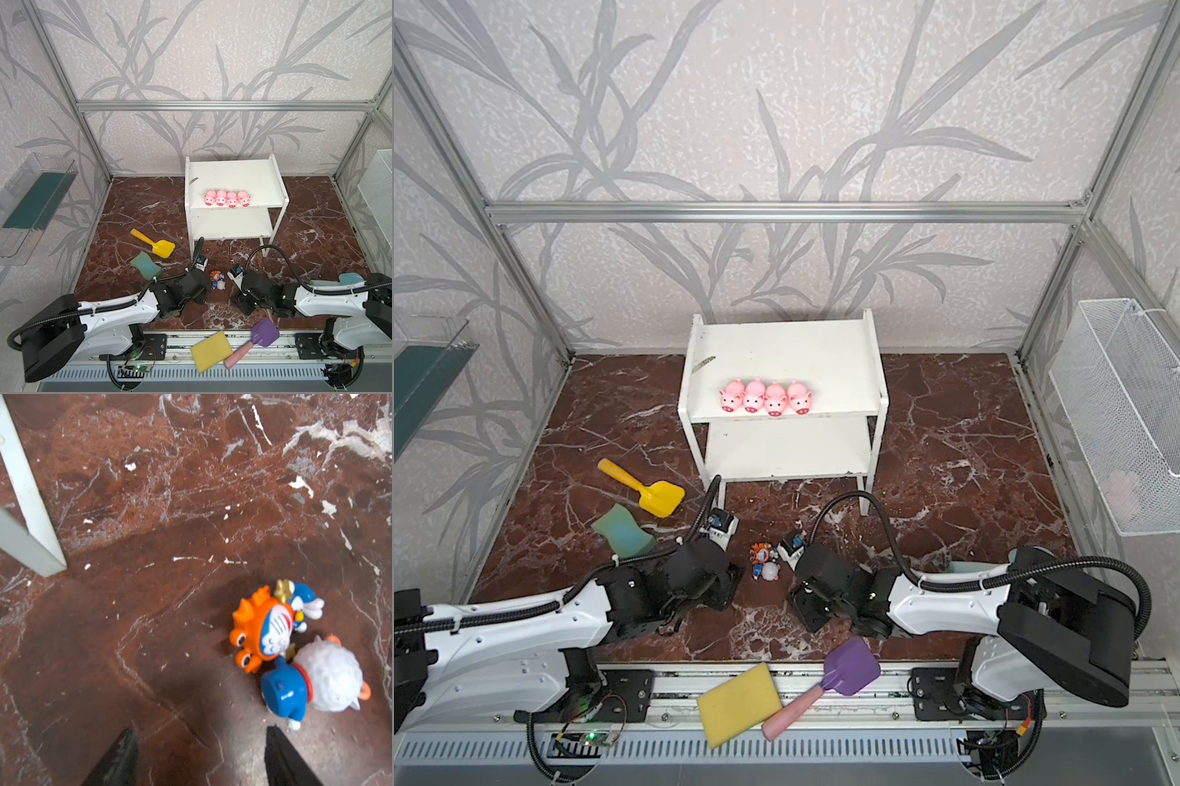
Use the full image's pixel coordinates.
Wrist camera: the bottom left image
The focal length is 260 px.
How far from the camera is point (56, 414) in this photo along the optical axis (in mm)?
168

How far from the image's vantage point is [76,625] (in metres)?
0.14

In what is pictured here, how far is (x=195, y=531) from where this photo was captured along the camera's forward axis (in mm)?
155

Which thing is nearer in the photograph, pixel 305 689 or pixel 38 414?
pixel 305 689

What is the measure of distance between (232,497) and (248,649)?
0.09 metres

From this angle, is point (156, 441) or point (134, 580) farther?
point (156, 441)

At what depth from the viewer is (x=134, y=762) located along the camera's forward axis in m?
0.09

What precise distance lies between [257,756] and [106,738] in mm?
74

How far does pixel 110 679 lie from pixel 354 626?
13.8cm

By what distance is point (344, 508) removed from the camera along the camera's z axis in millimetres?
166

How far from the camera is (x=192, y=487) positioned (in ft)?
0.53

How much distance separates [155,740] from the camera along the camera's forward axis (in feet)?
0.41

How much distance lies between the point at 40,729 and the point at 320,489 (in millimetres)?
204

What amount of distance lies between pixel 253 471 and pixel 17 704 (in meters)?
0.18

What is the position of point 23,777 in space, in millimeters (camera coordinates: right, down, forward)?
(-79, 80, 118)

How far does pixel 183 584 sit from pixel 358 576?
4.18 inches

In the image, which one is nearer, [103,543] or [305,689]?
[305,689]

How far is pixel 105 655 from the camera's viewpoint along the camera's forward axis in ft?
0.44

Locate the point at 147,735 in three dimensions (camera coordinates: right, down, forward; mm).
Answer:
(-24, 66, 125)

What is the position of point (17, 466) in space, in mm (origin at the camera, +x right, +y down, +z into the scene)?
(-104, -68, 155)

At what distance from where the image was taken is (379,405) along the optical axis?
0.19 m

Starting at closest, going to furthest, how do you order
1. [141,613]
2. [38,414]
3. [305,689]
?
1. [305,689]
2. [141,613]
3. [38,414]

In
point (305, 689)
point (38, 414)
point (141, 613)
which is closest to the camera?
point (305, 689)
